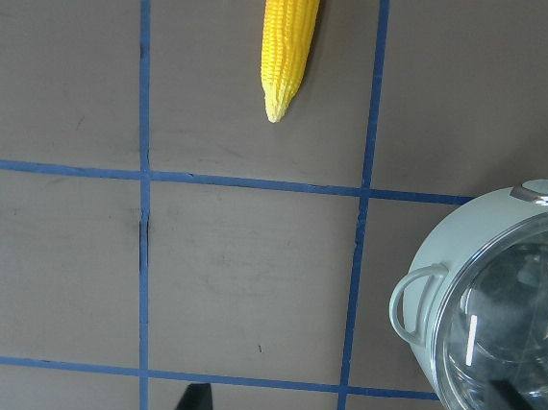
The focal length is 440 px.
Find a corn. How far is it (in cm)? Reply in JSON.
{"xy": [286, 53], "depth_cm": 42.1}
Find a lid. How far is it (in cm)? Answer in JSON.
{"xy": [519, 307], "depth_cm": 44.6}
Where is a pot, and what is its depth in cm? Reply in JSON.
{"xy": [461, 241], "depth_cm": 38.9}
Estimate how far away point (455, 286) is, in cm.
36.2
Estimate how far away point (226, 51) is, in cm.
46.0
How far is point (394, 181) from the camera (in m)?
0.483
